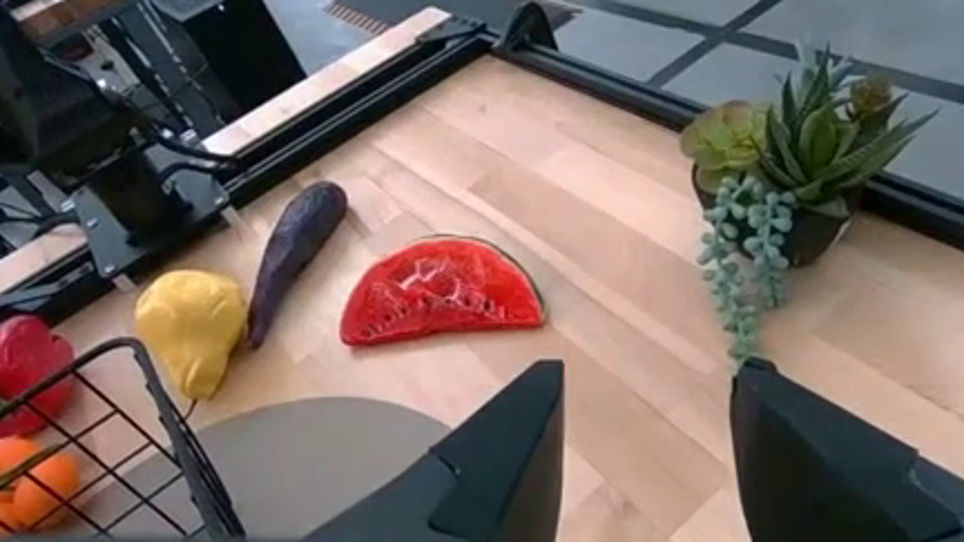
<question>Does the purple eggplant appear somewhere other than left of the photo's centre?
Options: yes | no</question>
<answer>no</answer>
<question>Which way should a virtual pan shift the view, right or left, so that the purple eggplant drifts toward the edge?
Options: right | left</question>
<answer>right</answer>
